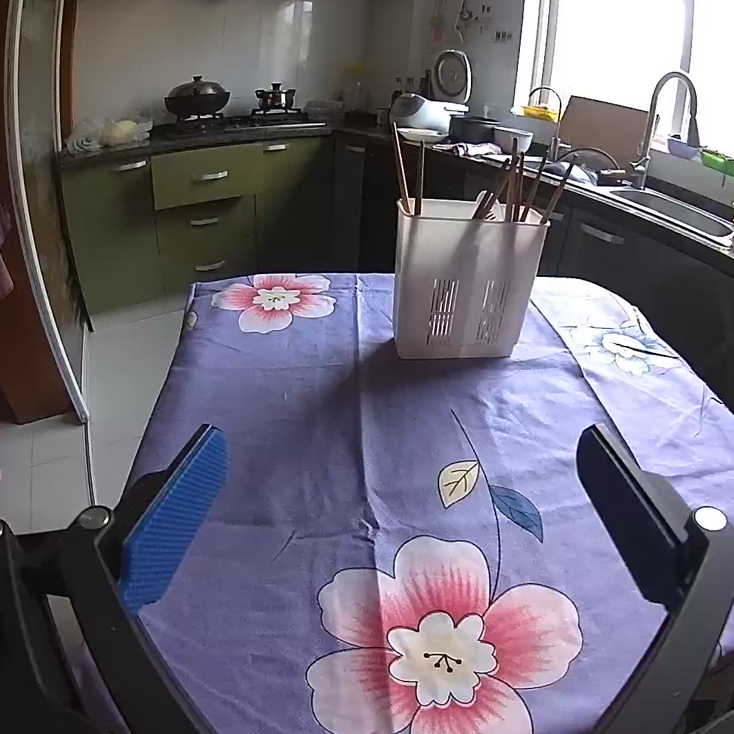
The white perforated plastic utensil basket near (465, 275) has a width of 13.8 cm.
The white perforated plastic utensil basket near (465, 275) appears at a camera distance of 40.2 cm.
